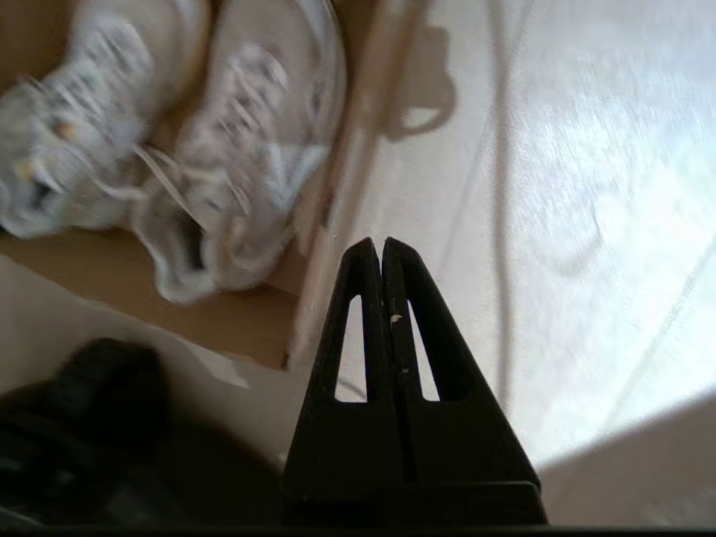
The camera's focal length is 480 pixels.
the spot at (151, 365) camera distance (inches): 22.5
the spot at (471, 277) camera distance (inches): 17.1
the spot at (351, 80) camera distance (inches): 14.9
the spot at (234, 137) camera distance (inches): 13.8
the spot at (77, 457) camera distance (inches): 15.8
